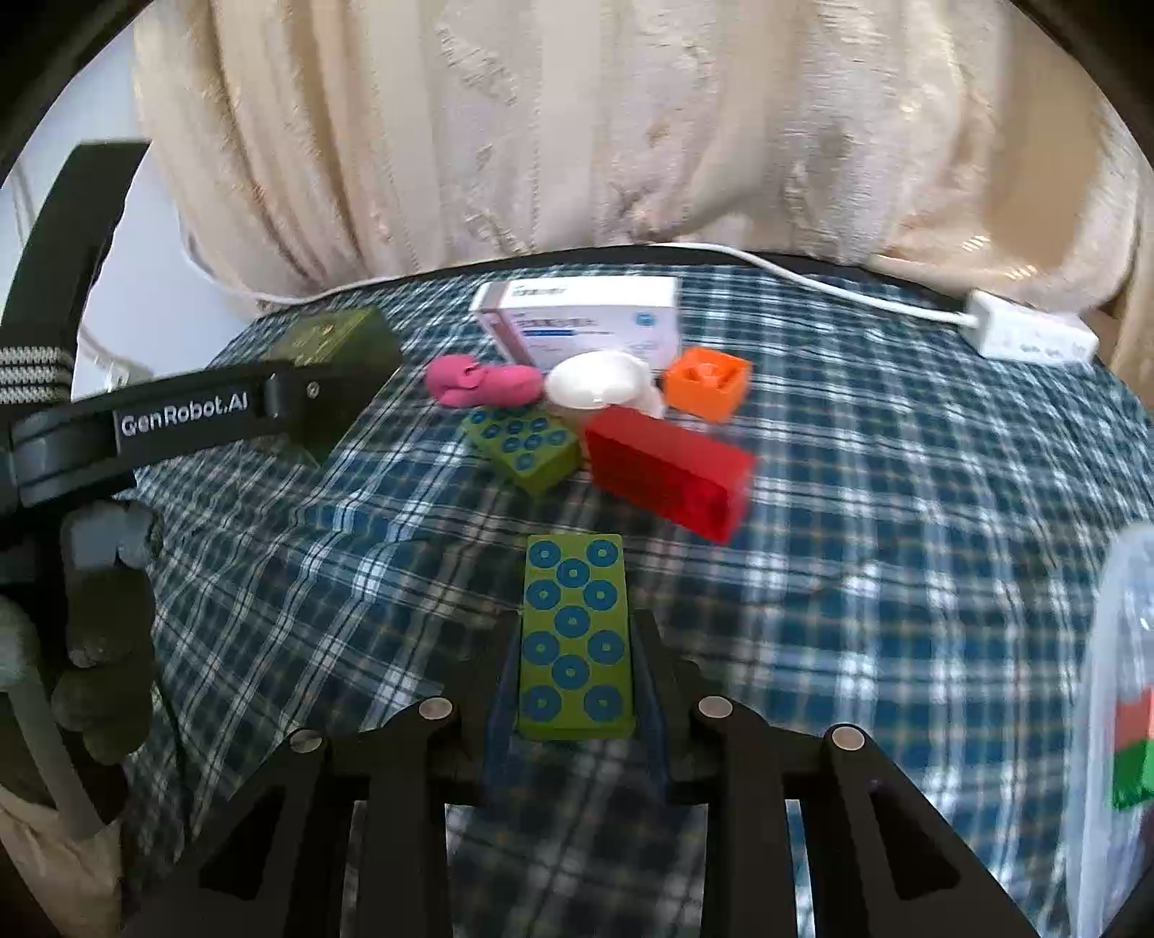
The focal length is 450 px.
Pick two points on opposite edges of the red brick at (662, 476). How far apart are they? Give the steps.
True size ≈ 3.6 cm
Endpoints: (649, 511), (682, 427)
Apparent size = sqrt((682 - 649)^2 + (511 - 427)^2) = 90 px
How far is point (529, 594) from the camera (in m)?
0.120
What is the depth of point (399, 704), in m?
0.138
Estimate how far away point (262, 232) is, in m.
0.384
